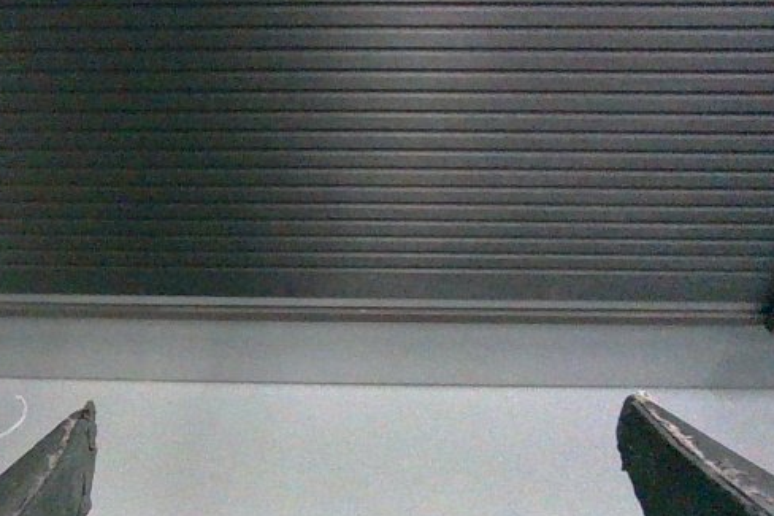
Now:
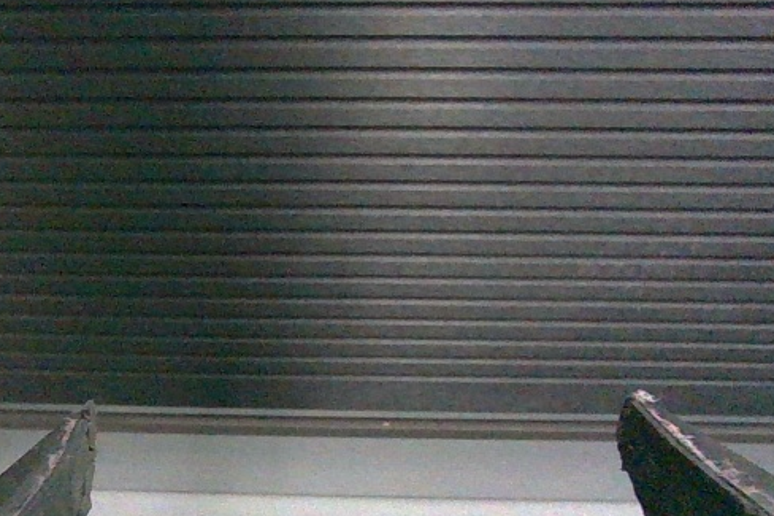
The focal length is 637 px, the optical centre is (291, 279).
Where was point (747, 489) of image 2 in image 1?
on the gripper
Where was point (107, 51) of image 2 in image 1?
[166, 14]
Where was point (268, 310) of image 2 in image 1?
[280, 214]
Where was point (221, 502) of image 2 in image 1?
[240, 389]
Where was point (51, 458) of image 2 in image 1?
on the gripper
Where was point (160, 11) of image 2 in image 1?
out of view
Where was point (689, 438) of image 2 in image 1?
on the gripper
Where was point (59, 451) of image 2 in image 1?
on the gripper
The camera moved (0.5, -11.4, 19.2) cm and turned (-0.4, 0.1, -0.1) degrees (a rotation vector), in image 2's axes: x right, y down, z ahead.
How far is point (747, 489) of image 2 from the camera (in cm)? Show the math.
Same point in image 1: it moves with the camera, so can't triangulate
Depth ≈ 7.6 cm
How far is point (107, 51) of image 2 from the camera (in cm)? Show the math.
Same point in image 1: (166, 14)
Lens distortion: small
With the camera's turn undone = (166, 14) rotated by (0.4, -0.1, 0.1) degrees = (165, 8)
Parallax in x = 165 - 107 = 58 px
Pixels from centre = 165 - 291 = -126 px
Depth = (focal length × move right - pixels from centre × move ahead) / parallax = (637 × 0.5 - (-126) × 19.2) / 58 = (318.5 - (-2419.2)) / 58 = 2737.7 / 58 = 47.2 cm
